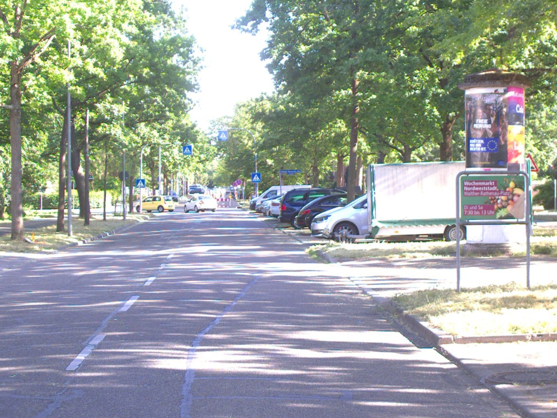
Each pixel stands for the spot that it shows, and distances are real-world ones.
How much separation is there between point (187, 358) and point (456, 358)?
263cm

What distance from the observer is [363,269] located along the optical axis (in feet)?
90.2

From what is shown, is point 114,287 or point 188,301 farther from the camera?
point 114,287

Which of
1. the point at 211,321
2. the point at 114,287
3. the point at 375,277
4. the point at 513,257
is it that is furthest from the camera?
the point at 513,257

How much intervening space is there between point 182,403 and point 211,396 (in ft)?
0.91

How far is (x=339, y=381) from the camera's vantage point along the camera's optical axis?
11527mm

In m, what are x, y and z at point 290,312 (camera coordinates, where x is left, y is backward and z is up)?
(-0.16, -17.93, -1.36)

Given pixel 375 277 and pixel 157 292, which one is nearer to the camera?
pixel 157 292

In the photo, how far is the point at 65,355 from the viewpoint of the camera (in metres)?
13.1

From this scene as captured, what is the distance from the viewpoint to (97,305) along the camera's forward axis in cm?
1908

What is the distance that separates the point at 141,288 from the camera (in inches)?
887

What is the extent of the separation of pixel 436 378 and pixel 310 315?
5.85 m

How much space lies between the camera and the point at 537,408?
1013 centimetres

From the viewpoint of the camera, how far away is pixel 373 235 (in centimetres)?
3743

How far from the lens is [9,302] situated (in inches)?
810

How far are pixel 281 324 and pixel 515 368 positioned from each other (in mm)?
4415

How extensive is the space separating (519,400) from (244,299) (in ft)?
31.9

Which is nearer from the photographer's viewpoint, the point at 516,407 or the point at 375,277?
the point at 516,407

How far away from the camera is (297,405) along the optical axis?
10136 mm

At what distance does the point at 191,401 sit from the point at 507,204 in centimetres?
933

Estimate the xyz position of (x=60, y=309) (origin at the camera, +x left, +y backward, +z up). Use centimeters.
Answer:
(299, -1865, -138)

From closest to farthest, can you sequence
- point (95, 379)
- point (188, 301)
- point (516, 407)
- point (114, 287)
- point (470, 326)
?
point (516, 407) → point (95, 379) → point (470, 326) → point (188, 301) → point (114, 287)

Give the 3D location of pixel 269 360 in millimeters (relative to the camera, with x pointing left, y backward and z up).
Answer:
(80, -12707, -1407)
